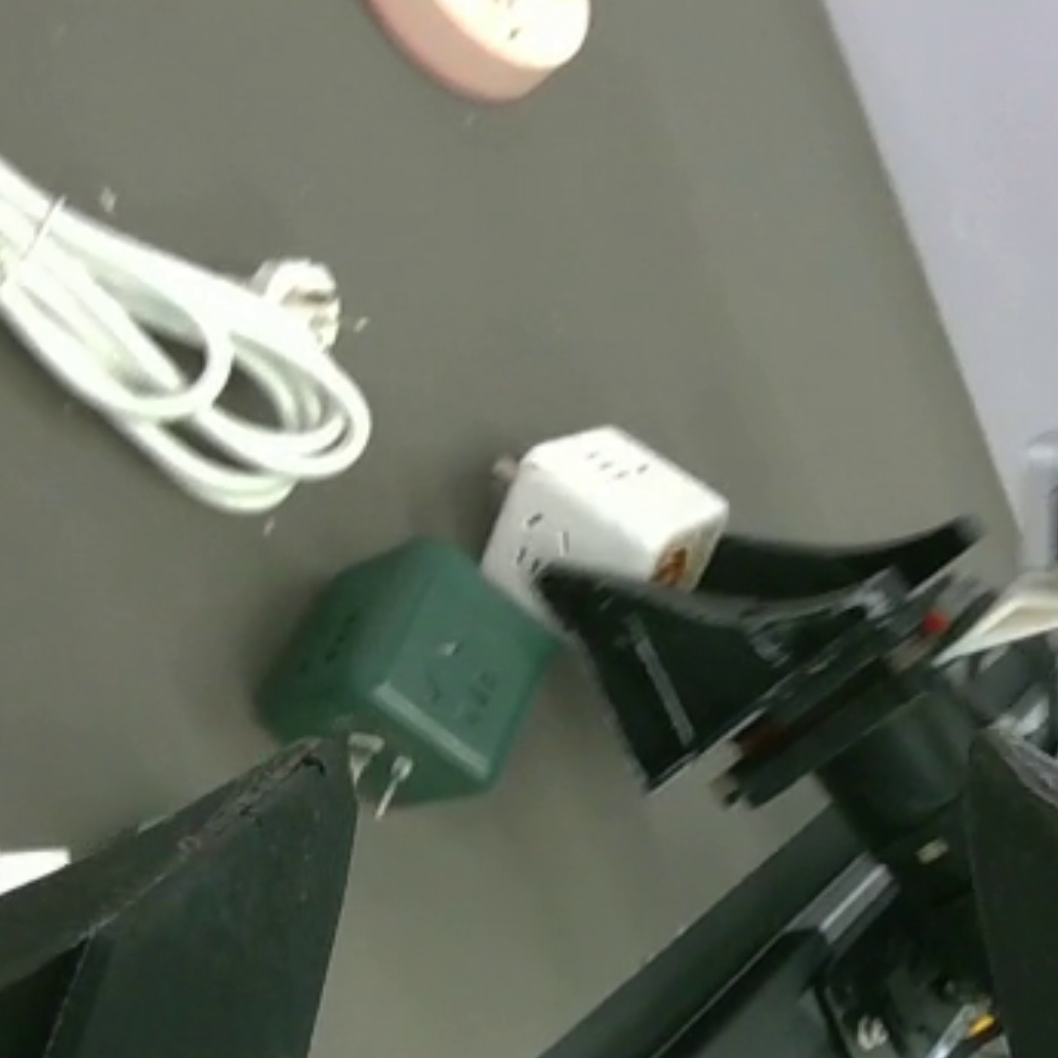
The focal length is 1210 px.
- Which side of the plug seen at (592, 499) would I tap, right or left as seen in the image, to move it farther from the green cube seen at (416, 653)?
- Left.
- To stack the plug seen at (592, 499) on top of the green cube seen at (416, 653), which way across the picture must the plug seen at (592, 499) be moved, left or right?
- Left.
